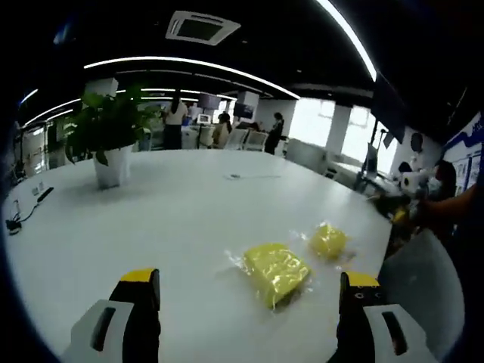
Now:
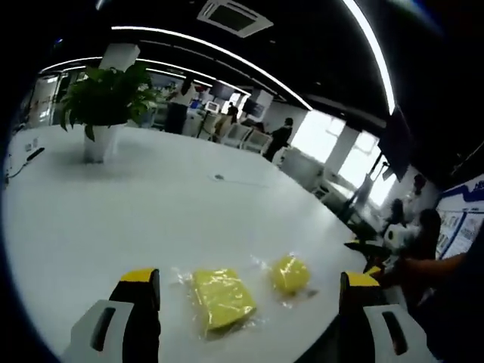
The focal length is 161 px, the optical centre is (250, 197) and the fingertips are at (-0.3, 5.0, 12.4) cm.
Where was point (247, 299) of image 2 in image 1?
[301, 266]
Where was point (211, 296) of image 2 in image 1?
[268, 269]
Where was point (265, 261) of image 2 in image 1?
[304, 233]
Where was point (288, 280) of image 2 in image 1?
[330, 245]
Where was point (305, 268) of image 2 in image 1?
[341, 233]
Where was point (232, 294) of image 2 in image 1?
[287, 264]
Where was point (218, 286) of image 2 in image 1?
[273, 259]
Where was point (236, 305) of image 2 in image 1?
[293, 273]
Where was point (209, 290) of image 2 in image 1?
[265, 263]
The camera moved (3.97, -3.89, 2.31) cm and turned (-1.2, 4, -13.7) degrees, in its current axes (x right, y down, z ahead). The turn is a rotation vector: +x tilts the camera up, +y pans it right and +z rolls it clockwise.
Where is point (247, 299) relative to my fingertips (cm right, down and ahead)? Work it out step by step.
Same point in image 1: (301, 266)
Lens distortion: too large to triangulate
Depth by eye: about 20.0 cm
Right of the camera: about -0.4 cm
Down from the camera: about 14.9 cm
Offset = (right, down, depth) - fingertips = (-0.4, 14.9, 20.0) - (-0.3, 5.0, 12.4) = (-0.1, 9.9, 7.6) cm
If I closed now, would that point be between the fingertips? no
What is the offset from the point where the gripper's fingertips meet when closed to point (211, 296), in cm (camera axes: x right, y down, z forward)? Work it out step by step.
Same point in image 1: (268, 269)
Lens distortion: too large to triangulate
Depth by eye: about 18.0 cm
Right of the camera: about -5.2 cm
Down from the camera: about 13.3 cm
Offset = (right, down, depth) - fingertips = (-5.2, 13.3, 18.0) - (-0.3, 5.0, 12.4) = (-4.9, 8.3, 5.6) cm
If I closed now, would that point be between the fingertips? no
